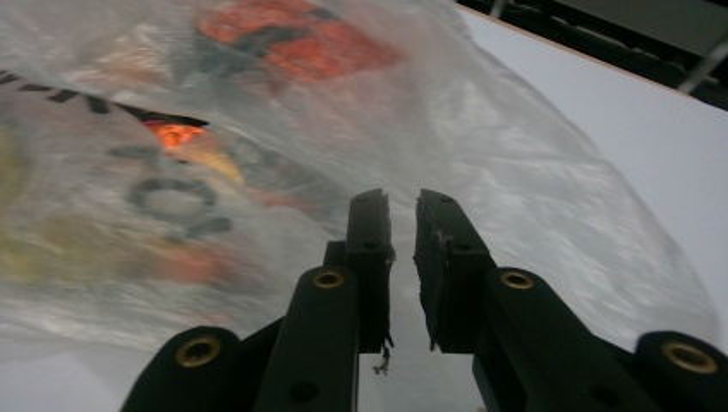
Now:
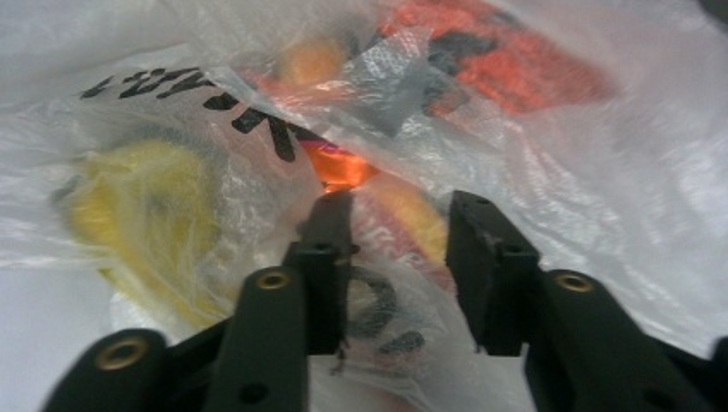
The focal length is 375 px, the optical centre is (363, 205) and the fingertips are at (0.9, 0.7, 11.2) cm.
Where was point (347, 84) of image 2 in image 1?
[168, 70]
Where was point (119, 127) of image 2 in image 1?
out of view
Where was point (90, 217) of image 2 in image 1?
out of view
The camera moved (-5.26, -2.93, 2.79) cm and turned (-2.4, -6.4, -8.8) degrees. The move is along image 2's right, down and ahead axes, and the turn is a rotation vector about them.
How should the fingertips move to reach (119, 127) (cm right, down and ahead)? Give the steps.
Same point in image 1: out of view, so can't triangulate
Depth by eye ≈ 14.6 cm
Right of the camera = (x − centre x) × depth / focal length = (119 − 363) × 14.6 / 375 = -9.5 cm
Down from the camera = (y − centre y) × depth / focal length = (127 − 205) × 14.6 / 375 = -3.0 cm
From the fingertips = (right, down, depth) − fingertips = (-9.5, -3.0, 14.6) − (0.9, 0.7, 11.2) = (-10.4, -3.7, 3.4) cm
Between the fingers? no
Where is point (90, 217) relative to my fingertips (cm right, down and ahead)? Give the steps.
Same point in image 1: out of view, so can't triangulate
Depth by eye ≈ 13.0 cm
Right of the camera = (x − centre x) × depth / focal length = (90 − 363) × 13.0 / 375 = -9.5 cm
Down from the camera = (y − centre y) × depth / focal length = (217 − 205) × 13.0 / 375 = 0.4 cm
From the fingertips = (right, down, depth) − fingertips = (-9.5, 0.4, 13.0) − (0.9, 0.7, 11.2) = (-10.4, -0.3, 1.8) cm
Between the fingers? no
